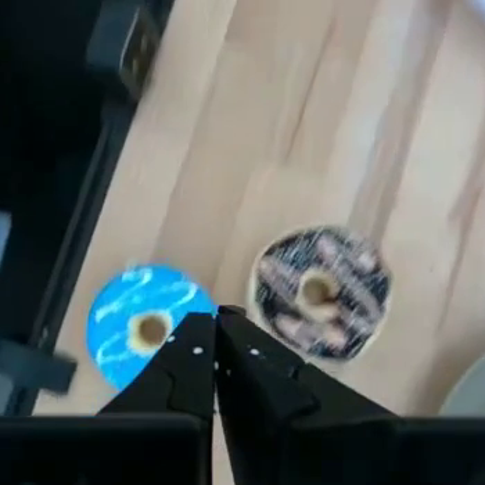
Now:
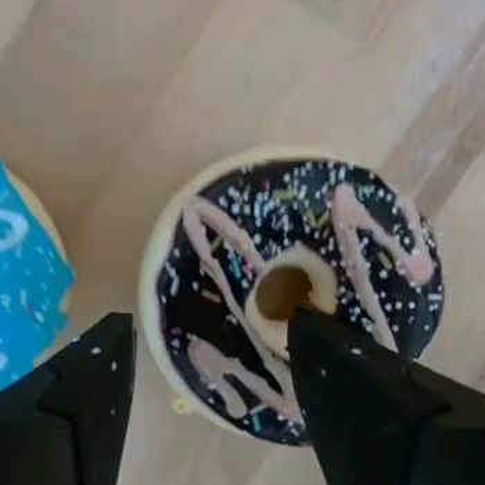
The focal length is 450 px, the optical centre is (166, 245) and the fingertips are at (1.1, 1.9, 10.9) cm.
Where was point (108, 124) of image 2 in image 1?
[215, 237]
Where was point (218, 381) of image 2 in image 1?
[295, 332]
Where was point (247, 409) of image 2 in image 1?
[312, 344]
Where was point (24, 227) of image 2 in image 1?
[194, 289]
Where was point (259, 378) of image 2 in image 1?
[314, 329]
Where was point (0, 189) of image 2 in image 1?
[181, 276]
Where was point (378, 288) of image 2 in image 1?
[354, 275]
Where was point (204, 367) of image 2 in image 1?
[287, 328]
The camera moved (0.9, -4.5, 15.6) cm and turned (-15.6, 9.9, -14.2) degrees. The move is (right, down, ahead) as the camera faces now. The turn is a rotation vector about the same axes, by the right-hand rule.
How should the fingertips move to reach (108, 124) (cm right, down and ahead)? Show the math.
Match in image 1: (215, 237)
Lens distortion: small
Without the rotation = (215, 237) rotated by (15.6, -9.9, 14.2) degrees = (154, 115)
Disparity in x = 154 - 108 = 46 px
Pixels from centre = 154 - 166 = -12 px
Depth = (focal length * move right - pixels from centre * move ahead) / disparity = (450 * 0.9 - (-12) * 15.6) / 46 = (405 - (-187.2)) / 46 = 592.2 / 46 = 12.9 cm
Right of the camera = (x - centre x) * depth / focal length = (108 - 166) * 12.9 / 450 = -1.7 cm
Down from the camera = (y - centre y) * depth / focal length = (124 - 245) * 12.9 / 450 = -3.5 cm
From the fingertips = (right, down, depth) - fingertips = (-1.7, -3.5, 12.9) - (1.1, 1.9, 10.9) = (-2.8, -5.4, 2.0) cm
Between the fingers? no
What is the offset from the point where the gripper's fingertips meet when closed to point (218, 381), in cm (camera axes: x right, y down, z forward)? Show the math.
Match in image 1: (295, 332)
Lens distortion: small
Without the rotation = (295, 332) rotated by (15.6, -9.9, 14.2) degrees = (204, 227)
Disparity in y = 227 - 381 = -154 px
Pixels from centre = 227 - 245 = -18 px
Depth = (focal length * move down - pixels from centre * move ahead) / disparity = (450 * (-4.5) - (-18) * 15.6) / (-154) = (-2025 - (-280.8)) / (-154) = -1744.2 / (-154) = 11.3 cm
Right of the camera = (x - centre x) * depth / focal length = (218 - 166) * 11.3 / 450 = 1.3 cm
Down from the camera = (y - centre y) * depth / focal length = (381 - 245) * 11.3 / 450 = 3.4 cm
From the fingertips = (right, down, depth) - fingertips = (1.3, 3.4, 11.3) - (1.1, 1.9, 10.9) = (0.2, 1.5, 0.4) cm
Between the fingers? maybe
